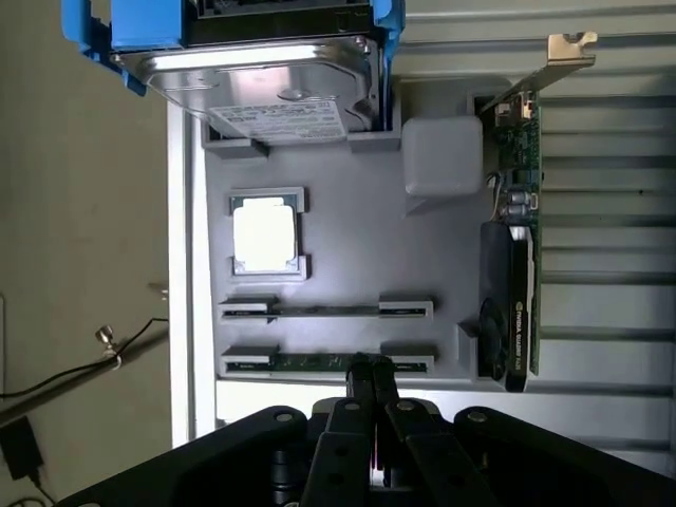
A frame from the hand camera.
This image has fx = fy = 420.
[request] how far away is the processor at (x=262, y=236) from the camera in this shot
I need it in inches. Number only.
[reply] 11.2
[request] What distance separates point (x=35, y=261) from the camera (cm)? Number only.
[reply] 126.0
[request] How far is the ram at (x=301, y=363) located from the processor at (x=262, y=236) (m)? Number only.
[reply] 0.091
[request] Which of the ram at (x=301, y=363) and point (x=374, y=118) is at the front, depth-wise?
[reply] point (x=374, y=118)
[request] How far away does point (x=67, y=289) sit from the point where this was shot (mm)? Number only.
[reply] 1250
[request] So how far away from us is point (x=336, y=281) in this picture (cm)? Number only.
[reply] 29.5
